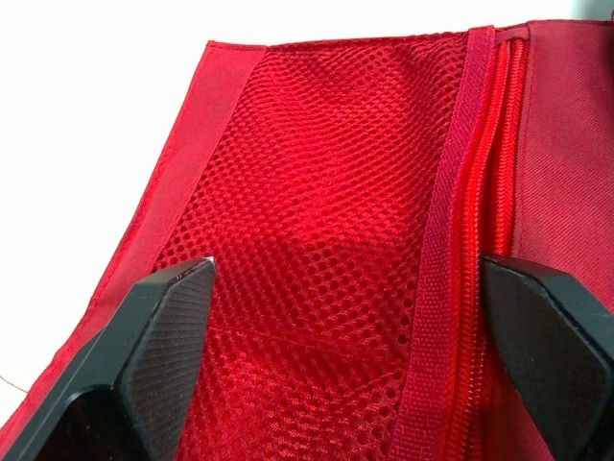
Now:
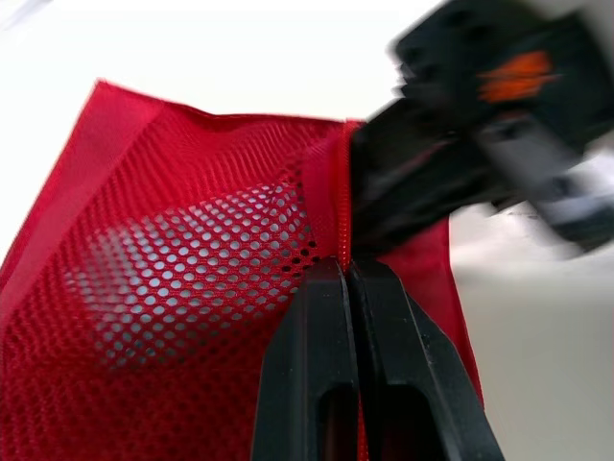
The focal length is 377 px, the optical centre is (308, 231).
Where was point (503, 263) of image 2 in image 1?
out of view
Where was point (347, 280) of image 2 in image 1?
on the gripper
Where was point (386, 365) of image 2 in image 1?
on the gripper
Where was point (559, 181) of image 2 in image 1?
out of view
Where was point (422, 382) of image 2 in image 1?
on the gripper
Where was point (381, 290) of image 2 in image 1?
on the gripper
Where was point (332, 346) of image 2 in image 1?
on the gripper
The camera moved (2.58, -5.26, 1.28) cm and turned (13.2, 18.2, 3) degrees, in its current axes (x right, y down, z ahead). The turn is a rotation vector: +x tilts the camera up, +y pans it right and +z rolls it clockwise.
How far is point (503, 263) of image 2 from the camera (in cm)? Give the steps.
Same point in image 1: out of view, so can't triangulate
Estimated depth: about 14.7 cm
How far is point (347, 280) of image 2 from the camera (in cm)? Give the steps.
Same point in image 1: it moves with the camera, so can't triangulate
Estimated depth: about 8.3 cm
